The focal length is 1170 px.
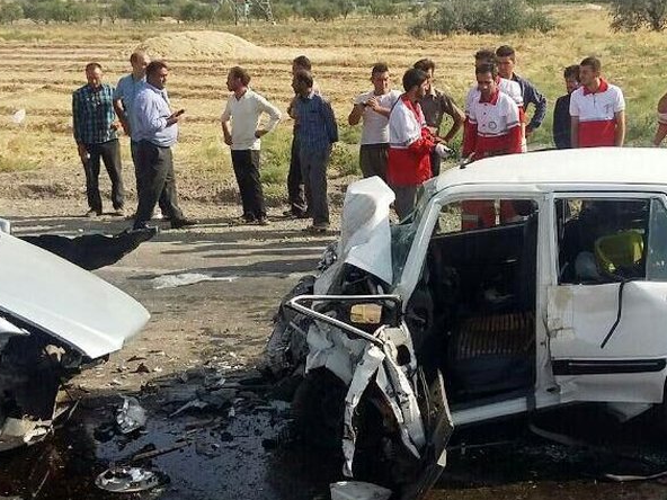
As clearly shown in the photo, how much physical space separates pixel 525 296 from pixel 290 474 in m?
1.77

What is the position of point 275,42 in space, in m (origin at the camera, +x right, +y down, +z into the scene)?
(-2.96, -10.62, 60.15)

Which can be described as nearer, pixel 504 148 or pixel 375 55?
pixel 504 148

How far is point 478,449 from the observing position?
22.1 ft

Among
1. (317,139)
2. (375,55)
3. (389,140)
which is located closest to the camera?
(389,140)

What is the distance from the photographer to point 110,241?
9.31m

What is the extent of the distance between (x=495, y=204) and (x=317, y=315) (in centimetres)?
210

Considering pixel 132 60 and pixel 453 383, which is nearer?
pixel 453 383

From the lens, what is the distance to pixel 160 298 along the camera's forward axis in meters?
10.3

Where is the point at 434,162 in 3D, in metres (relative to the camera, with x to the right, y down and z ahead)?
(1.00, -0.86, 11.56)

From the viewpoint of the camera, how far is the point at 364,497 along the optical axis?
19.5 feet

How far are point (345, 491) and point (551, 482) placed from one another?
44.9 inches

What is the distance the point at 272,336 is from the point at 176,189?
28.7 ft

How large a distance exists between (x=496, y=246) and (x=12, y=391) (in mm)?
3133

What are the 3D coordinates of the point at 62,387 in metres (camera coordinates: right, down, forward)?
(-1.83, 0.93, 7.92)

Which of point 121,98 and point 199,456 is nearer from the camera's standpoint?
point 199,456

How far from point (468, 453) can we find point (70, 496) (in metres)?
2.22

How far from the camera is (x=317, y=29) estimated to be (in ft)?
231

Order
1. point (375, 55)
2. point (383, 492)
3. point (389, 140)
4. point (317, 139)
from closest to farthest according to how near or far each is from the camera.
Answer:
1. point (383, 492)
2. point (389, 140)
3. point (317, 139)
4. point (375, 55)

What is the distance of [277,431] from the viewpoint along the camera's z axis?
7179 mm

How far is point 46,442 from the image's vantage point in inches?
277

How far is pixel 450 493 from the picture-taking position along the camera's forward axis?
618 centimetres

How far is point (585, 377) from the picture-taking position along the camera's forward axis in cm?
631
